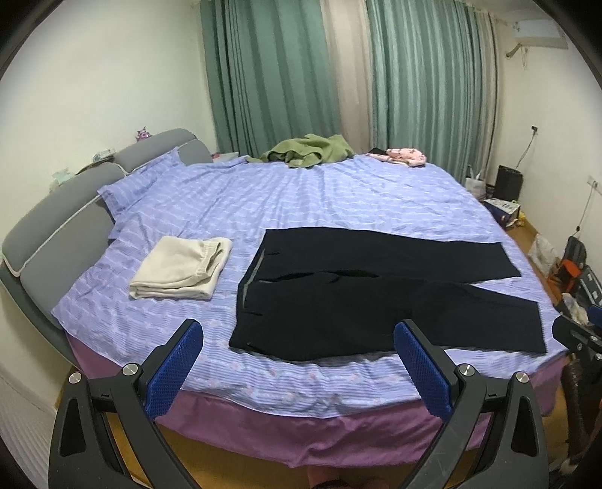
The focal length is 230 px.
**Question:** Please determine how far apart point 470,333 and point 251,436 are.
A) 896 millimetres
B) 572 millimetres
C) 1404 millimetres
D) 2200 millimetres
**Answer:** B) 572 millimetres

**Question:** From where this photo was taken, how far away is point 418,299?
A) 293 millimetres
B) 500 millimetres
**Answer:** B) 500 millimetres

**Question:** Range to point 470,333?
A) 282 millimetres
B) 412 millimetres
**Answer:** B) 412 millimetres

